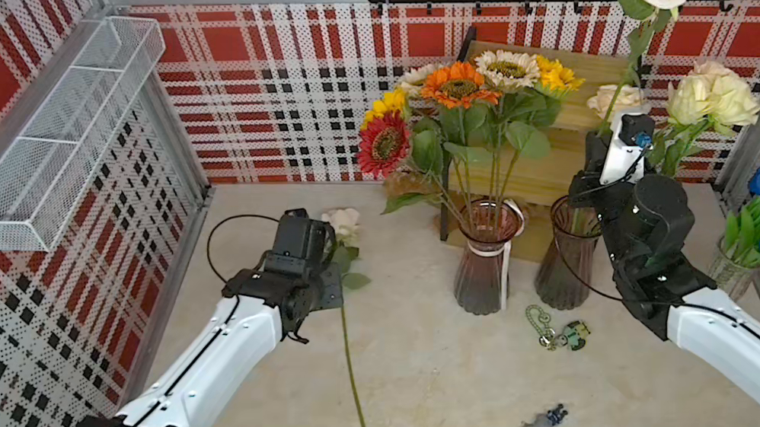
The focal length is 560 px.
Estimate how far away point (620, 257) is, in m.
0.652
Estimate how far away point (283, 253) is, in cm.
67.2
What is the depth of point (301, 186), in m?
1.290
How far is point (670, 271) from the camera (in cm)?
63.1
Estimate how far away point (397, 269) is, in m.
1.111
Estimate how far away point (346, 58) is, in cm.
104.8
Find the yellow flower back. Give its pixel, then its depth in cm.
(395, 98), 75.4 cm
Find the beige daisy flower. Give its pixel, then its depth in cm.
(514, 74), 75.0 cm
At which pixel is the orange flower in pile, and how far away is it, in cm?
(456, 87), 75.2 cm
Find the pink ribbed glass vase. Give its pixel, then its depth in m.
(490, 226), 0.942 m
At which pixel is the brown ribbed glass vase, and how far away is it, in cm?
(561, 283), 98.5 cm
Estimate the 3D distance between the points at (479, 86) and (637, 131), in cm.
23.0
